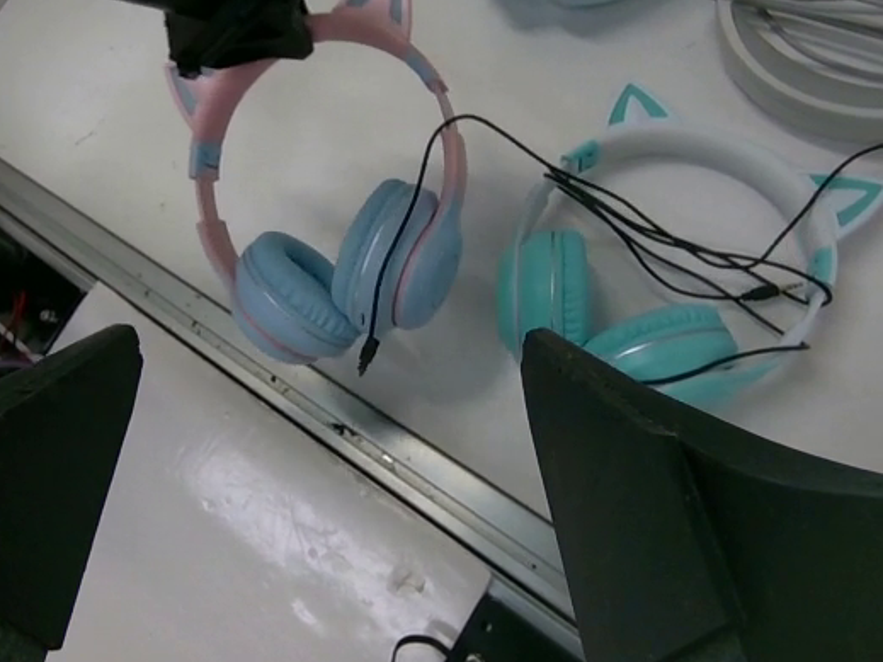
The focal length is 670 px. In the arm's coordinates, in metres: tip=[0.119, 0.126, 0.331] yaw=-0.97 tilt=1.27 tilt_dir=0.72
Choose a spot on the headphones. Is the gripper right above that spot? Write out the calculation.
Headphones: pixel (290, 298)
Spot straight below the gripper: (531, 457)
Offset right in the image ~ -0.098 m
Offset up in the image ~ 0.072 m
Image right, in the arm's axes = (cos(yaw), sin(yaw)) = (cos(-0.97), sin(-0.97)) = (0.565, -0.825)
Image up, in the arm's axes = (-sin(yaw), cos(yaw)) = (0.825, 0.565)
Move = offset right * image right + offset up * image up = -0.098 * (0.565, -0.825) + 0.072 * (0.825, 0.565) = (0.004, 0.122) m
New position = tip + move = (0.119, 0.126) + (0.004, 0.122) = (0.123, 0.248) m
Distance to move = sqrt(0.004**2 + 0.122**2) = 0.122 m
Lined up (within 0.02 m)? 0.122 >= 0.02, so no
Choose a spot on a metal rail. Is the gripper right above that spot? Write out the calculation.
Metal rail: pixel (356, 419)
Spot straight below the gripper: (531, 457)
Offset right in the image ~ -0.121 m
Offset up in the image ~ 0.030 m
Image right, in the arm's axes = (cos(yaw), sin(yaw)) = (cos(-0.97), sin(-0.97)) = (0.565, -0.825)
Image up, in the arm's axes = (-sin(yaw), cos(yaw)) = (0.825, 0.565)
Move = offset right * image right + offset up * image up = -0.121 * (0.565, -0.825) + 0.030 * (0.825, 0.565) = (-0.044, 0.117) m
New position = tip + move = (0.119, 0.126) + (-0.044, 0.117) = (0.075, 0.243) m
Distance to move = sqrt((-0.044)**2 + 0.117**2) = 0.125 m
Lined up (within 0.02 m)? 0.125 >= 0.02, so no
